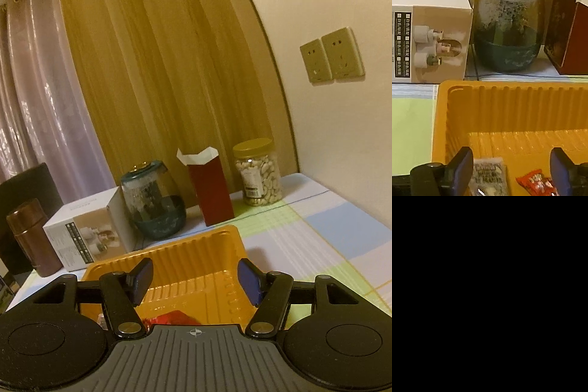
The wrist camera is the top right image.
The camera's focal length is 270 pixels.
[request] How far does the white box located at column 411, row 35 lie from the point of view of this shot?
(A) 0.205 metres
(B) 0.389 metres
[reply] (B)
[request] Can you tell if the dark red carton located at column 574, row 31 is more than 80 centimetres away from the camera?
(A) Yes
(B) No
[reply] (B)
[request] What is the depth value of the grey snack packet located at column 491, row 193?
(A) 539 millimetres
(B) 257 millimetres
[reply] (B)
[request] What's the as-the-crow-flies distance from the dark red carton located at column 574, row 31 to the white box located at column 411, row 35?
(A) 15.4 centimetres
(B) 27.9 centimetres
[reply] (B)
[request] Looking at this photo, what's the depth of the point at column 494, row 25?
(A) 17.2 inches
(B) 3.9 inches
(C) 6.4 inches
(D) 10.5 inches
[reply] (A)
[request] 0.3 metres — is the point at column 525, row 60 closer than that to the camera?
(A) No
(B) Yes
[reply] (A)
